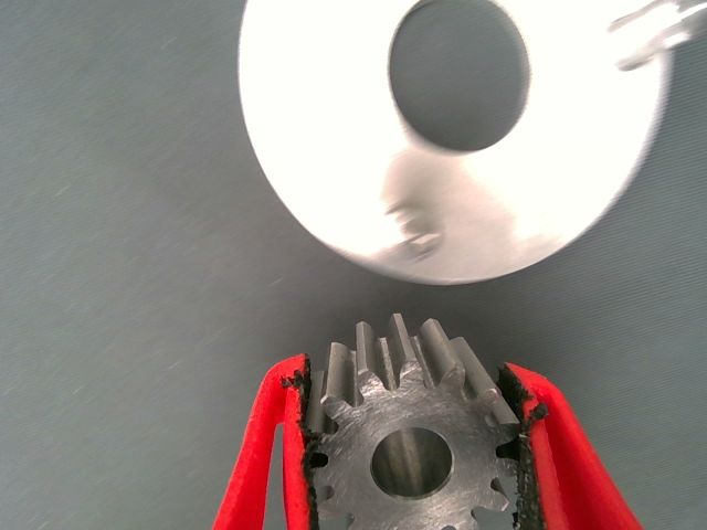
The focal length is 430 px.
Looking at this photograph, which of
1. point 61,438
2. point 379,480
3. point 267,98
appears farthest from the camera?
point 61,438

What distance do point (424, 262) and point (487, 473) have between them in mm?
77

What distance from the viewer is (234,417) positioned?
15.9 cm

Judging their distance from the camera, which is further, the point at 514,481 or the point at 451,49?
the point at 451,49

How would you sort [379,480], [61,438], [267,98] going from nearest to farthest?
1. [379,480]
2. [267,98]
3. [61,438]

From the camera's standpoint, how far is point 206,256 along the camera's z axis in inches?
5.85

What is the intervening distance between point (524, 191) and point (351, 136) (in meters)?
0.060

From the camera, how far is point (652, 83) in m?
0.140

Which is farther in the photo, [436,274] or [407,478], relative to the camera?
[436,274]

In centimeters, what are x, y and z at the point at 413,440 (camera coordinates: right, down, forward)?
(1.0, 3.3, 8.4)

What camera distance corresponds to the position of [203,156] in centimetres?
14.3

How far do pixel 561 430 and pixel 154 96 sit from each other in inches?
5.79

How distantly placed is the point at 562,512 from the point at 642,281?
0.122 m

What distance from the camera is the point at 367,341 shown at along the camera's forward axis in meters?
0.091

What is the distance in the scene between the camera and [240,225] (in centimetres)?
14.7

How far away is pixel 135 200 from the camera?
0.144 metres

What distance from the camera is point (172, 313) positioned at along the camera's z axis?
0.151 meters

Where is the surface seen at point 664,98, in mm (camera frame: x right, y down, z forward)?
(106, -60, 148)

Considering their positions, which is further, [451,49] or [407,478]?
[451,49]

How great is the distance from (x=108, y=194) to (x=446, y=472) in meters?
0.134

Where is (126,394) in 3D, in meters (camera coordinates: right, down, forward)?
(-0.085, 0.046, 0.155)

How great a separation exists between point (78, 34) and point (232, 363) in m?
0.118

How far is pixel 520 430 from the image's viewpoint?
78mm
